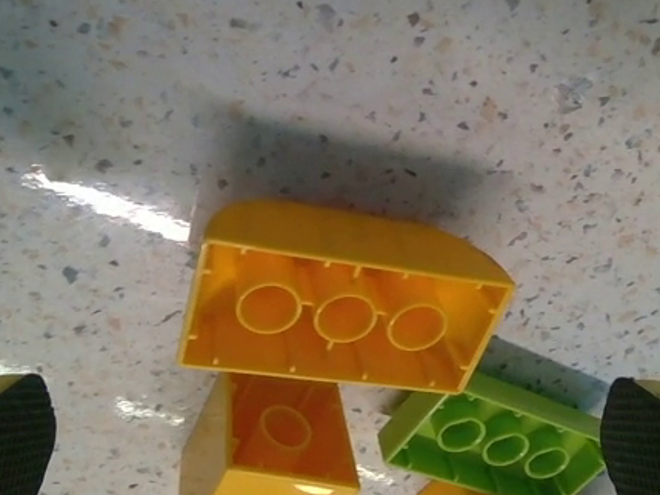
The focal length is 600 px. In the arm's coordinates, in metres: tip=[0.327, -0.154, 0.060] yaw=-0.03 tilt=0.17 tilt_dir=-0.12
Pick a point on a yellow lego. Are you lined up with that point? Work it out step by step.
Yellow lego: at (346, 312)
Where the gripper would land: (302, 297)
Gap right in the picture ≈ 0.009 m
Gap up in the picture ≈ -0.006 m
Picture right, in the arm's axes = (cos(yaw), sin(yaw)) = (cos(-0.03), sin(-0.03)) = (1.000, -0.030)
Picture up, in the arm's axes = (-sin(yaw), cos(yaw)) = (0.030, 1.000)
Move = gap right * picture right + gap up * picture up = 0.009 * (1.000, -0.030) + (-0.006) * (0.030, 1.000) = (0.009, -0.006) m
Target = tip + move = (0.327, -0.154) + (0.009, -0.006) = (0.336, -0.160) m
Distance to move = sqrt(0.009^2 + (-0.006)^2) = 0.011 m
Lined up (within 0.02 m)? 0.011 < 0.02, so yes
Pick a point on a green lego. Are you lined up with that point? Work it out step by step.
Green lego: at (511, 443)
Where the gripper would land: (302, 297)
Gap right in the picture ≈ 0.059 m
Gap up in the picture ≈ -0.067 m
Picture right, in the arm's axes = (cos(yaw), sin(yaw)) = (cos(-0.03), sin(-0.03)) = (1.000, -0.030)
Picture up, in the arm's axes = (-sin(yaw), cos(yaw)) = (0.030, 1.000)
Move = gap right * picture right + gap up * picture up = 0.059 * (1.000, -0.030) + (-0.067) * (0.030, 1.000) = (0.057, -0.069) m
Target = tip + move = (0.327, -0.154) + (0.057, -0.069) = (0.384, -0.223) m
Distance to move = sqrt(0.057^2 + (-0.069)^2) = 0.089 m
Lined up (within 0.02 m)? 0.089 >= 0.02, so no
